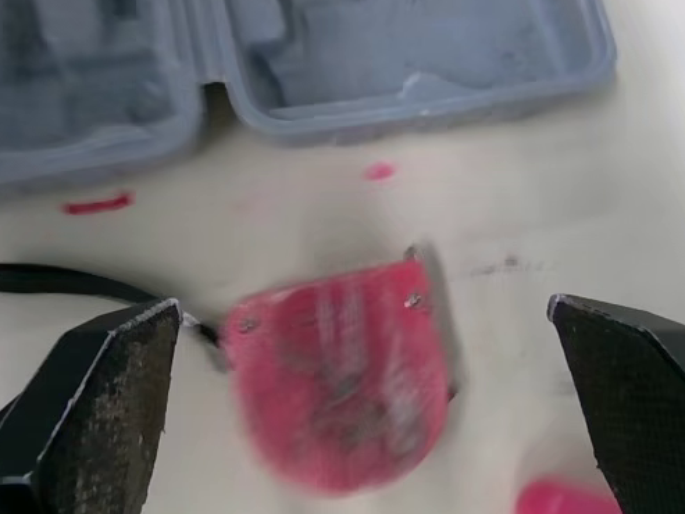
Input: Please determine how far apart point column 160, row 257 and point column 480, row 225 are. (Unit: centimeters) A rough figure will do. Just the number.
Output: 10
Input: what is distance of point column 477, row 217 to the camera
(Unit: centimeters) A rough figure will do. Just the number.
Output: 17
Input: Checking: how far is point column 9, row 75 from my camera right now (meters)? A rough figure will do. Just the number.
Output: 0.16
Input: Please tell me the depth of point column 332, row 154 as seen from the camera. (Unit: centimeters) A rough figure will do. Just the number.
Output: 17
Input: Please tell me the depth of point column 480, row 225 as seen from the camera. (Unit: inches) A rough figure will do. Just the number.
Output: 7
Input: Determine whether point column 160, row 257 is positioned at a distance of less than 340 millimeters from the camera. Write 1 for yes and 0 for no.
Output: 1
